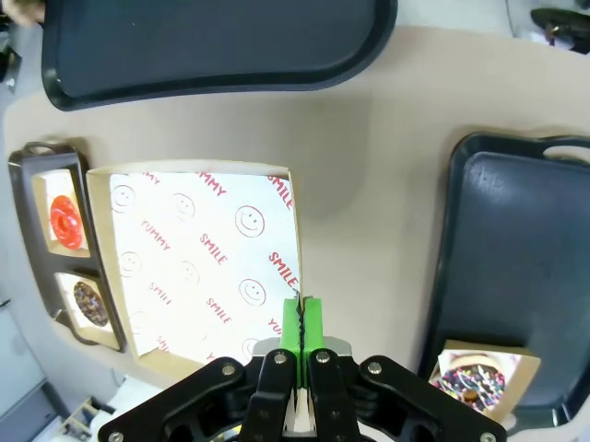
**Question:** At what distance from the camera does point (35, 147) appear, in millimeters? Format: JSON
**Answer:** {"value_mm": 465}

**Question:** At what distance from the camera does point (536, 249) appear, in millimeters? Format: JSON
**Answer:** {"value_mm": 294}

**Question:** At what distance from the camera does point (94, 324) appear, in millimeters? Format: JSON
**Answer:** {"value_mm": 528}

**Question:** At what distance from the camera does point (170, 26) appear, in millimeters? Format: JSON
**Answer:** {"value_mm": 321}

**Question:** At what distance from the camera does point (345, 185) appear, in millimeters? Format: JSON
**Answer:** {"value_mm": 337}

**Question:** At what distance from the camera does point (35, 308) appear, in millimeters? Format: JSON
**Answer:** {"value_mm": 2270}

